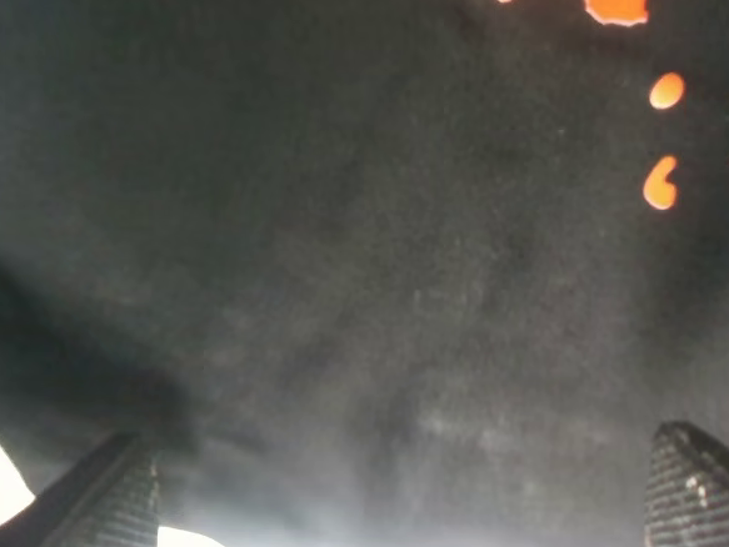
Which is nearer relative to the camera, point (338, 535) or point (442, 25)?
point (442, 25)

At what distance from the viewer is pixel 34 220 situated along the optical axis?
14.6cm

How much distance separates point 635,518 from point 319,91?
0.354 feet

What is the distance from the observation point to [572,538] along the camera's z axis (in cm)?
16.3

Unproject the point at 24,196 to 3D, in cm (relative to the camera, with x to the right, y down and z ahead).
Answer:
(-6.4, -1.4, 14.4)

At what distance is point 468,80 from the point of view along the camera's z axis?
128 mm

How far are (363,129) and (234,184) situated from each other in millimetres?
26

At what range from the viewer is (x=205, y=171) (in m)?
0.139

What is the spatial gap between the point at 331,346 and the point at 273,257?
0.022m

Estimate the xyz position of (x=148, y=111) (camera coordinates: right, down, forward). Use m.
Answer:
(-0.038, -0.029, 0.136)

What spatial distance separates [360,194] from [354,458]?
58mm

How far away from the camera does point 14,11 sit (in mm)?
131

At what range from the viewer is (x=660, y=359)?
0.145 m

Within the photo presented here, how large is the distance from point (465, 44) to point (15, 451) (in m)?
0.126

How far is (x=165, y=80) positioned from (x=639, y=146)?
0.082 metres

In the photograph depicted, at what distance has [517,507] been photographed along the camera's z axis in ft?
0.529

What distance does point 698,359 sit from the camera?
0.145 m

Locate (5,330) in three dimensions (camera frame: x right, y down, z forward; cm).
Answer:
(-7.3, 1.1, 15.5)

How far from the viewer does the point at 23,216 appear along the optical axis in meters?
0.146

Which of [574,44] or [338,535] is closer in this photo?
[574,44]
